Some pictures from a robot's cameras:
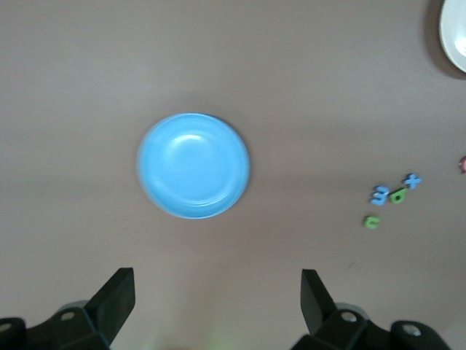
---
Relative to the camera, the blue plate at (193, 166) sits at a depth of five hundred forty-two millimetres.
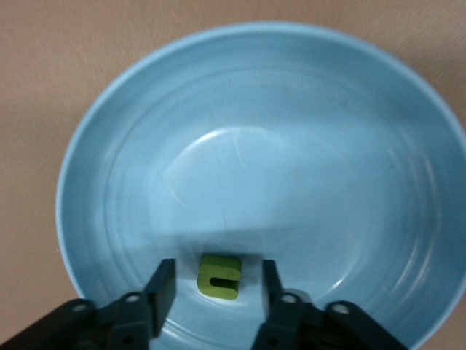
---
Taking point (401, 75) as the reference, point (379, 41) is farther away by twenty-two millimetres.
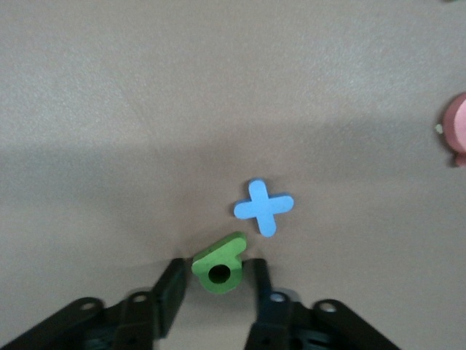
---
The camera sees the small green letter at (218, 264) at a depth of one hundred forty-six millimetres.
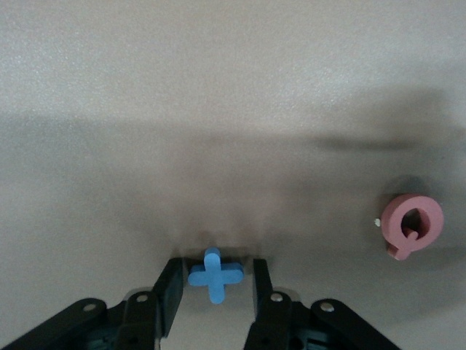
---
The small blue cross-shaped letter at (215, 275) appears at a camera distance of one hundred fifty millimetres.
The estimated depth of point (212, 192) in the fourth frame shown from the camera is one hundred forty-nine millimetres.
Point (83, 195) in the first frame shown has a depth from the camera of five hundred sixty-two millimetres.
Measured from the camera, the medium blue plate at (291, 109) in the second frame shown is one hundred thirty-four millimetres away.
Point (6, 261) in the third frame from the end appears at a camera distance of one hundred seventy-nine millimetres.
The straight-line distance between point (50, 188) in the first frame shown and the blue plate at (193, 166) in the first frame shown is two hundred ninety-three millimetres.
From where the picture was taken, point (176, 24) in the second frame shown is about one hundred thirty-one millimetres away.
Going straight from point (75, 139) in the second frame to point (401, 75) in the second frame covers one hundred thirty-six millimetres.
